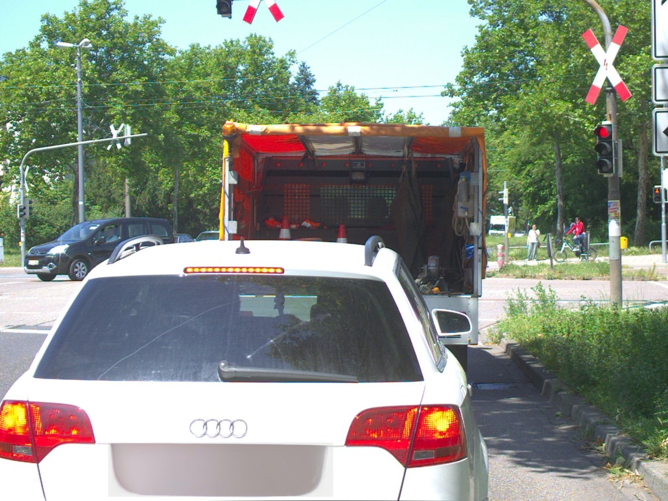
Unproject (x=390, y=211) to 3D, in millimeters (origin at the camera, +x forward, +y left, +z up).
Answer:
(15045, -596, 411)

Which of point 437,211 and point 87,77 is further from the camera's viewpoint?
point 87,77

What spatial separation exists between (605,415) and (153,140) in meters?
69.9

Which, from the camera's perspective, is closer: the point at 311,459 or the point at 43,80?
the point at 311,459

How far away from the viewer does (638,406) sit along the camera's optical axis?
393 inches

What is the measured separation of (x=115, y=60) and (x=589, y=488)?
71870 millimetres

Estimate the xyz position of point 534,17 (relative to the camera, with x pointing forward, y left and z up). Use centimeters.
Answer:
(6787, -949, 1098)

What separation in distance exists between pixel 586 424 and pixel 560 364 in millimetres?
3805

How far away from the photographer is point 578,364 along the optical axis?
13740mm

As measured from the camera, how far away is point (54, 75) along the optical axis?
7337 cm

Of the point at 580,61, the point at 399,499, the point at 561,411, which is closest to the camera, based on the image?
the point at 399,499

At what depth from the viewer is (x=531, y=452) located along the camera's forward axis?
9723mm

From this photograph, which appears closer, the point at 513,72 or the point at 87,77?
the point at 513,72

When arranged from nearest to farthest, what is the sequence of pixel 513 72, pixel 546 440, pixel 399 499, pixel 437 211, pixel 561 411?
1. pixel 399 499
2. pixel 546 440
3. pixel 561 411
4. pixel 437 211
5. pixel 513 72

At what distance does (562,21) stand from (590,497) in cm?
6326

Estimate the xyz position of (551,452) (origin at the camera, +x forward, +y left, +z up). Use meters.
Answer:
(9.62, -1.46, -1.35)

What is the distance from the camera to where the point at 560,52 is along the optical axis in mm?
61456

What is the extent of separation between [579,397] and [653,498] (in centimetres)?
315

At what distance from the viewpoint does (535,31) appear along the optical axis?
6797cm

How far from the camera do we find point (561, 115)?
202 feet

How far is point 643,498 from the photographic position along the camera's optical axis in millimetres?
8013

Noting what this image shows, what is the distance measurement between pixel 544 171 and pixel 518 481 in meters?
69.8

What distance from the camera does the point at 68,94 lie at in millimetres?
73037
